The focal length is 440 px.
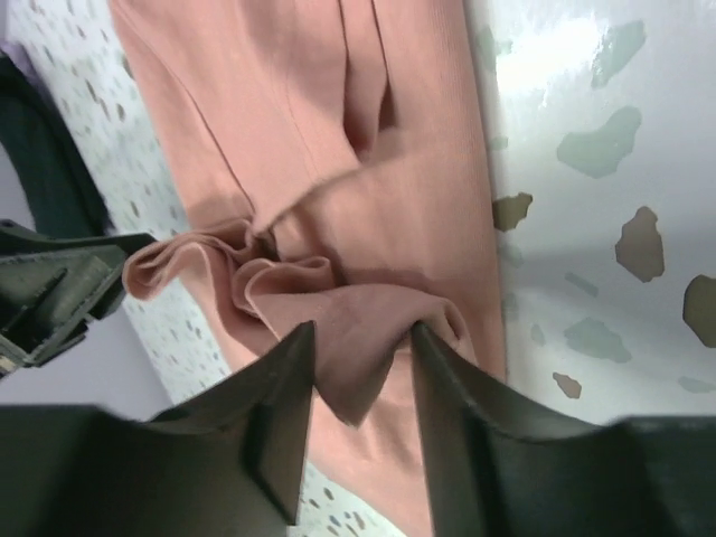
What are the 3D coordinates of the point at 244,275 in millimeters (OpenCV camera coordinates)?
(-57, 0, 205)

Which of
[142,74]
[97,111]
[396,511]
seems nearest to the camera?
[396,511]

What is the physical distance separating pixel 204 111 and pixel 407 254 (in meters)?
0.14

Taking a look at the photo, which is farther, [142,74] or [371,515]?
[371,515]

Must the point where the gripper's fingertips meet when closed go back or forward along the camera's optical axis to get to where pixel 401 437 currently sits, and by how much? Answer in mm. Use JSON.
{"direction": "forward", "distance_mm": 32}

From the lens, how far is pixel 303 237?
20.0 cm

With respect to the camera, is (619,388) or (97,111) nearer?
(619,388)

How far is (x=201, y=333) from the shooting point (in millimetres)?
459

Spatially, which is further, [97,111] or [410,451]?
[97,111]

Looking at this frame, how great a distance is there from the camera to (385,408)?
7.09 inches

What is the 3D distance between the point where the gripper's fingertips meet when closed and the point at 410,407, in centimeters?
4.8

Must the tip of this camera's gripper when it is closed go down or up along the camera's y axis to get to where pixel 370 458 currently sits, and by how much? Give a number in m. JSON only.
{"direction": "down", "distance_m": 0.063}

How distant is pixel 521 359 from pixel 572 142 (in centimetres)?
8.1

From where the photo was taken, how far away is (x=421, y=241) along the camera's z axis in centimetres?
16.0

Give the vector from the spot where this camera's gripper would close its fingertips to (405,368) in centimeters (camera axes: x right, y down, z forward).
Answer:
(1.6, 1.7, 1.8)

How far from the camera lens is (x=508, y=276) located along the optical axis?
0.500 ft

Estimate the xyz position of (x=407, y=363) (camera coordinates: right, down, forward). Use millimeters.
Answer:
(15, 33, 165)

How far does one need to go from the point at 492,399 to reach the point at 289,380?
0.04 metres

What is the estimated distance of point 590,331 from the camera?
0.14 m

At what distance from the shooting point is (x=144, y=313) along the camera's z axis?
2.088 ft

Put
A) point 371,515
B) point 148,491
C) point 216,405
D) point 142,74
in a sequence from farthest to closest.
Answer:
point 371,515 > point 142,74 > point 216,405 > point 148,491

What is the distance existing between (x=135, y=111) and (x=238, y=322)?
0.22 m

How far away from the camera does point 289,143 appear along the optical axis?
0.610ft

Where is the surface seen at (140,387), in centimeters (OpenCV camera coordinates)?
(-40.8, 20.2, 78.7)

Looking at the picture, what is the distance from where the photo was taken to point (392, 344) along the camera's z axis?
0.458ft

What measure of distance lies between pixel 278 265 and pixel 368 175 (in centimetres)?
5.5

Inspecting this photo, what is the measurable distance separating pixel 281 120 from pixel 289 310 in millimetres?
83
